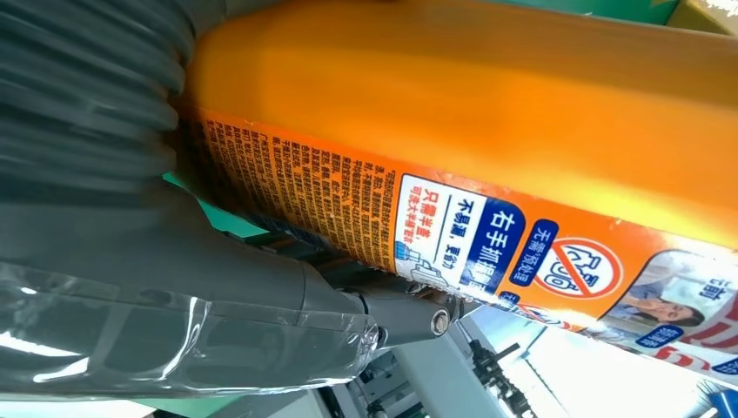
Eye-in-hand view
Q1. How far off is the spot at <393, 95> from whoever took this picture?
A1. 7.6 centimeters.

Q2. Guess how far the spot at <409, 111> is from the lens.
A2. 7.6 centimeters.

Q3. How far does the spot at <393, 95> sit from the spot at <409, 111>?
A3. 0.5 centimeters.

